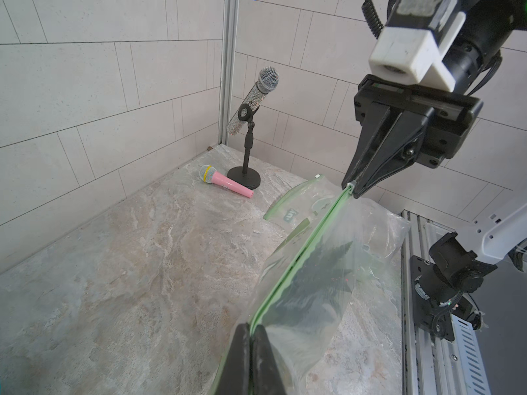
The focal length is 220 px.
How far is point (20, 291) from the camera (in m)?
0.38
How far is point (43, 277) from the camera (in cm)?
40.7
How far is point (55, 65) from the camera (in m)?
0.38
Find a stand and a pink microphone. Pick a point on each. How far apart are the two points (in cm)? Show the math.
Stand: at (245, 176), depth ≈ 72.3 cm
Pink microphone: at (210, 176), depth ≈ 66.9 cm
Gap across the image ≈ 10.5 cm
Depth gap = 72.3 - 66.9 = 5.4 cm
Distance = √(gap across the image² + depth gap²) = √(10.5² + 5.4²) = 11.8 cm
